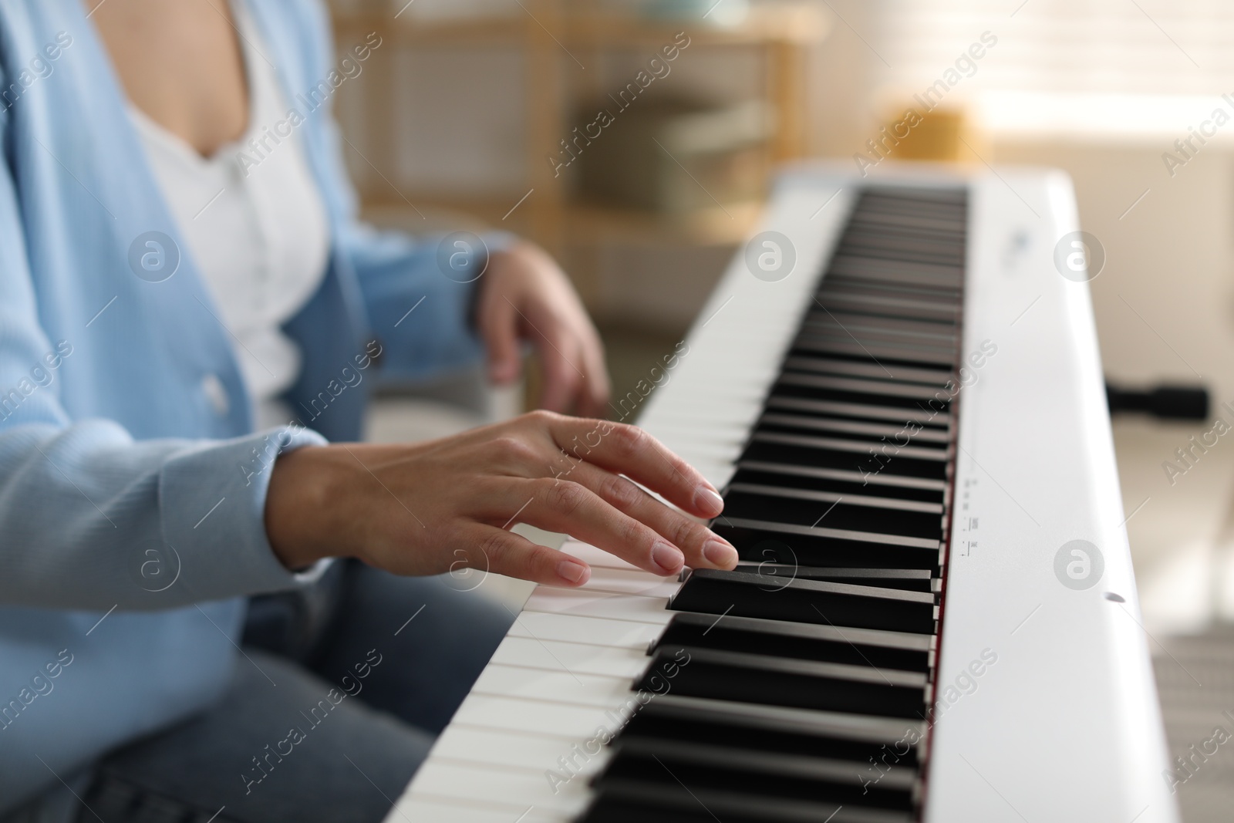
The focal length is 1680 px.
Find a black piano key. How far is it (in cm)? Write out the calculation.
Position in the image: (759, 774)
Edges: (611, 759), (915, 789)
Span in the image = sqrt((915 - 611)^2 + (789 - 759)^2) = 305 px
Real span: about 8.6 cm
Depth = focal length * real span / span in the image = 1680 * 8.6 / 305 = 47.4 cm
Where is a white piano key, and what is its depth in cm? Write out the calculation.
Position in the image: (542, 717)
Edges: (456, 712), (626, 720)
Span in the image = sqrt((626 - 456)^2 + (720 - 712)^2) = 170 px
Real span: about 5.0 cm
Depth = focal length * real span / span in the image = 1680 * 5.0 / 170 = 49.4 cm
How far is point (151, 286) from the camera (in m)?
0.720
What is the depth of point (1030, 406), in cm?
67.8
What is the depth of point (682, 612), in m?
0.539
